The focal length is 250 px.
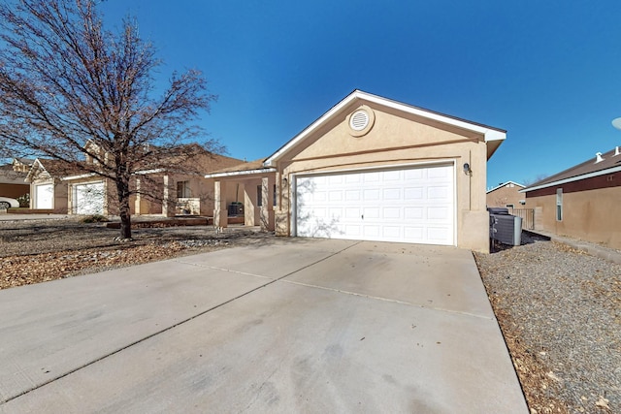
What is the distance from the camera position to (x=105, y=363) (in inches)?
83.7

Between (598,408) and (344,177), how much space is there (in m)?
7.72

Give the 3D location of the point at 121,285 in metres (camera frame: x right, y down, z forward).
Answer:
(-3.16, 1.32, 4.11)

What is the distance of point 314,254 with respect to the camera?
646 centimetres

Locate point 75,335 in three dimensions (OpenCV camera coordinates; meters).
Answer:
(-2.45, 1.34, 2.55)

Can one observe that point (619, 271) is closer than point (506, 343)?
No

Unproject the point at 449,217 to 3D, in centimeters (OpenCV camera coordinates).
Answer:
(412, 32, 725)

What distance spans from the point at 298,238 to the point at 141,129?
6119mm

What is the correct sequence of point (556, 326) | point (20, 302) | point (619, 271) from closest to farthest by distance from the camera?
point (556, 326), point (20, 302), point (619, 271)

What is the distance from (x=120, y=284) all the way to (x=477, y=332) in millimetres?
5237

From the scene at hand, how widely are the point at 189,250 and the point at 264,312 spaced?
4.98 metres

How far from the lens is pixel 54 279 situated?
172 inches

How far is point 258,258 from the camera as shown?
240 inches

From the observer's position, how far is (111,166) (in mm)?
7594

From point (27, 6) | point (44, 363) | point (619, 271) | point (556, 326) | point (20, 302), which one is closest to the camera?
point (44, 363)

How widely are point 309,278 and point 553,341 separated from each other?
318cm

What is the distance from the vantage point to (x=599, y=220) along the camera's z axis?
10.2 meters

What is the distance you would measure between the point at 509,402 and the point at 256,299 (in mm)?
2828

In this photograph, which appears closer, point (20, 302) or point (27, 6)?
point (20, 302)

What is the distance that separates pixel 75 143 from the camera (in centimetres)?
680

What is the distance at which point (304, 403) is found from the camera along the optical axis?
66.6 inches

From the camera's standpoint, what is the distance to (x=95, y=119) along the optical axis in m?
6.66

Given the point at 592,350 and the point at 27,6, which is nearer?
the point at 592,350
